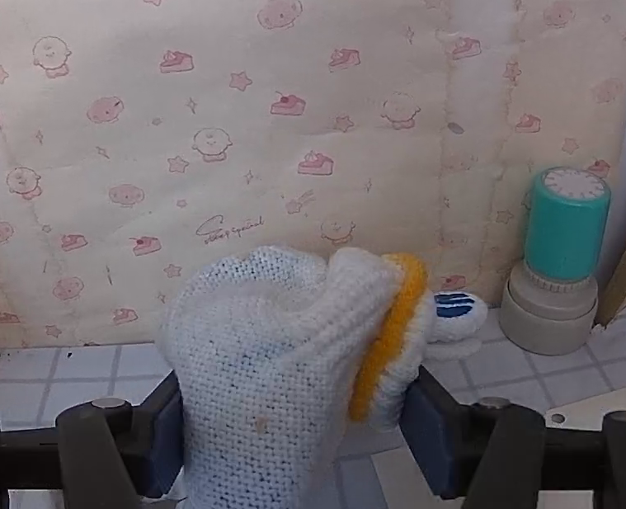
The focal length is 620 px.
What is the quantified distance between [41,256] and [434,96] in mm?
141

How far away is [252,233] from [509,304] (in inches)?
3.72

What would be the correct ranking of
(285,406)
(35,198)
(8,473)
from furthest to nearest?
1. (35,198)
2. (285,406)
3. (8,473)

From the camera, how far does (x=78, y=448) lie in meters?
0.086

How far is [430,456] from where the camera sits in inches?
4.52

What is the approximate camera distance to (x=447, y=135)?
0.622 feet

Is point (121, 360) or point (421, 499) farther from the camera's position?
point (121, 360)

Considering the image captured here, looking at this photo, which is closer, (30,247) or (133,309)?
(30,247)

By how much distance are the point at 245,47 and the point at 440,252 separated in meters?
0.102

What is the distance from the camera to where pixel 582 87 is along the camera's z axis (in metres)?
0.183

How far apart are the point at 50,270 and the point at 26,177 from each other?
0.038 meters

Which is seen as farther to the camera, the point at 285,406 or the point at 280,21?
the point at 280,21

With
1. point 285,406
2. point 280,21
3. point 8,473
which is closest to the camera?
point 8,473

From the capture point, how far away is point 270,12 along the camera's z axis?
0.159 m

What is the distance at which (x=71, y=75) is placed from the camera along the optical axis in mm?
161

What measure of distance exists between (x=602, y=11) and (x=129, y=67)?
14.6cm

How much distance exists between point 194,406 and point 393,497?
75 millimetres

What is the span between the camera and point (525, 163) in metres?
0.199

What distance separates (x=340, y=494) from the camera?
0.551 feet

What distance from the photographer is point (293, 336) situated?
12.2 cm

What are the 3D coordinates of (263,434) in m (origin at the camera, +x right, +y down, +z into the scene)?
(-0.010, 0.035, 0.116)

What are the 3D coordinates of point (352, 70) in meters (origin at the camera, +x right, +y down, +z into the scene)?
(0.012, -0.053, 0.172)

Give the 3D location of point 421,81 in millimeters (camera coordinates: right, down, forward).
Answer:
(33, -52, 177)
